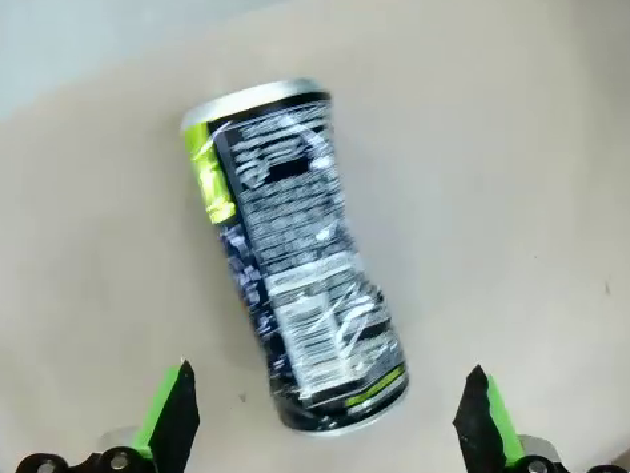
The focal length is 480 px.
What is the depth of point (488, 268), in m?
0.20
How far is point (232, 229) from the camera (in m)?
0.14
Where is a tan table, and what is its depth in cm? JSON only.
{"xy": [558, 140], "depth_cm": 19.6}
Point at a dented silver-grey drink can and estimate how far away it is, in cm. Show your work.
Location: (296, 259)
Opposite edges: (232, 277), (353, 242)
Size in pixels = sqrt((353 - 232)**2 + (277 - 242)**2) = 126 px
Actual size ~ 3.9 cm
Depth = focal length * actual size / size in pixels = 480 * 3.9 / 126 = 14.9 cm
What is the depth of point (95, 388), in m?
0.19
